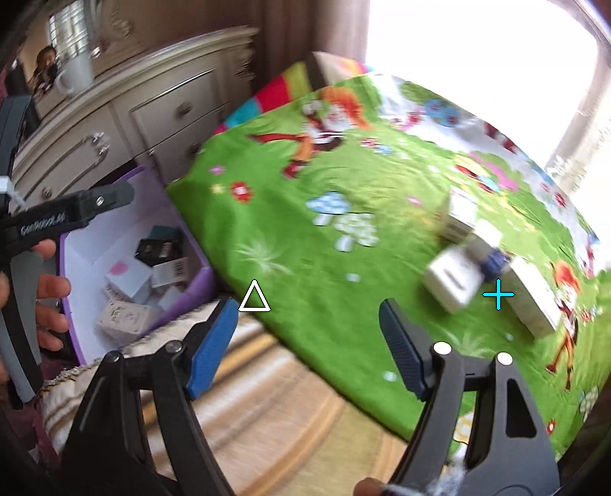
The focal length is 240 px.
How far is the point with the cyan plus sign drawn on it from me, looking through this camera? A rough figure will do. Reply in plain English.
The estimated depth of the point with the cyan plus sign drawn on it from the camera is 23 centimetres.
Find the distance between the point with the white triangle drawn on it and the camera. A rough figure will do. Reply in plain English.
From the viewpoint of this photo, the point with the white triangle drawn on it is 23 centimetres away.
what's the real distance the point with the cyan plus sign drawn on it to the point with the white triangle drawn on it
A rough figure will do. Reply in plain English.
The estimated distance from the point with the white triangle drawn on it to the point with the cyan plus sign drawn on it is 31 centimetres.
